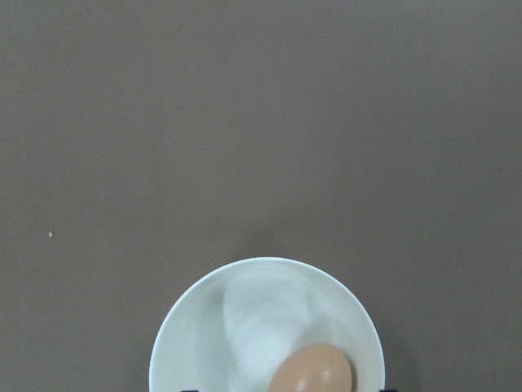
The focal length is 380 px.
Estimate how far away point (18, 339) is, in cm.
23.0
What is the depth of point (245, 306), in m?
0.236
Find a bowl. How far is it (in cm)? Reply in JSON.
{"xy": [245, 327], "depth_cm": 23.5}
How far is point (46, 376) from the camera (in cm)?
22.9
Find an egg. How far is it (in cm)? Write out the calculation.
Position in the image: (312, 371)
Edge pixels: (279, 367), (352, 367)
Size in pixels = 352 - 279 = 73 px
Physical size: about 4.2 cm
Depth = focal length * physical size / size in pixels = 380 * 4.2 / 73 = 21.9 cm
